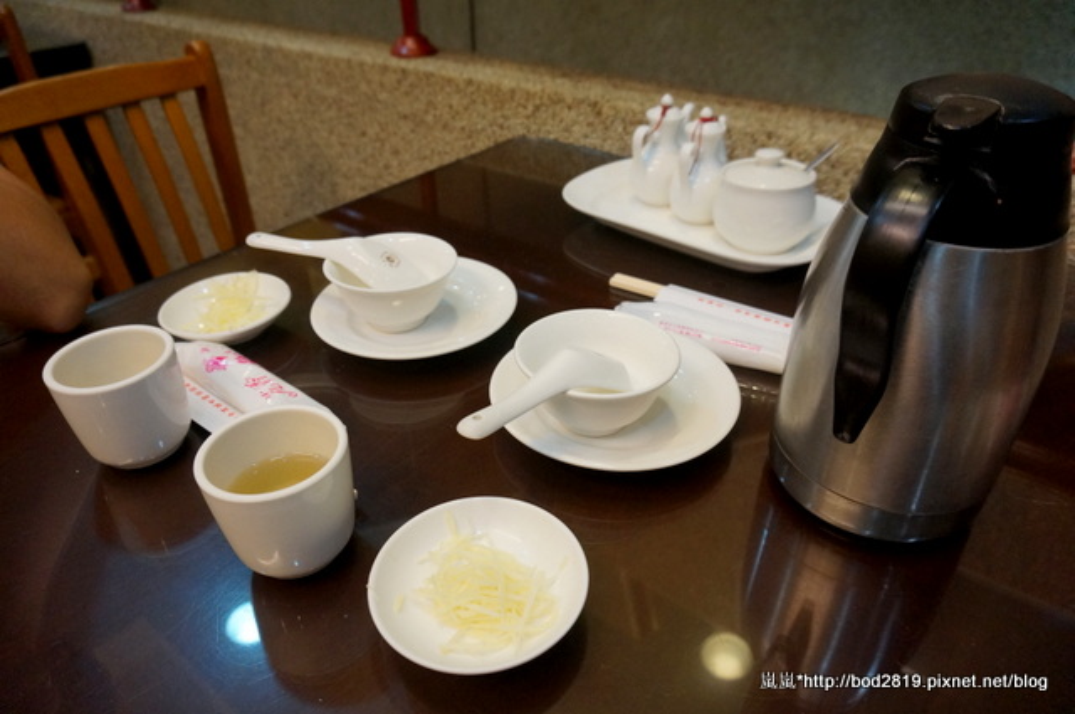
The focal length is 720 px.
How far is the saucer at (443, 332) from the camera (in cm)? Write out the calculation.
Opposite edges: (314, 332), (516, 290)
Physical span ≈ 17.3 cm
Apparent span = √((516 − 314)² + (332 − 290)²) = 206 px
Depth = focal length × physical span ÷ apparent span = 720 × 17.3 ÷ 206 = 60.5 cm
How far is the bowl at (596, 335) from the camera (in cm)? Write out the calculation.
Opposite edges: (512, 355), (680, 355)
Physical span ≈ 10.9 cm
Apparent span = 680 − 512 = 168 px
Depth = focal length × physical span ÷ apparent span = 720 × 10.9 ÷ 168 = 46.7 cm
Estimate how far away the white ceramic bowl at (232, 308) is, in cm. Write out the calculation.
Opposite edges: (156, 319), (291, 300)
Physical span ≈ 11.4 cm
Apparent span = √((291 − 156)² + (319 − 300)²) = 136 px
Depth = focal length × physical span ÷ apparent span = 720 × 11.4 ÷ 136 = 60.4 cm
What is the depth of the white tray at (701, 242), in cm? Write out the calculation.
Opposite edges: (562, 191), (823, 239)
Physical span ≈ 27.5 cm
Apparent span = √((823 − 562)² + (239 − 191)²) = 265 px
Depth = focal length × physical span ÷ apparent span = 720 × 27.5 ÷ 265 = 74.7 cm
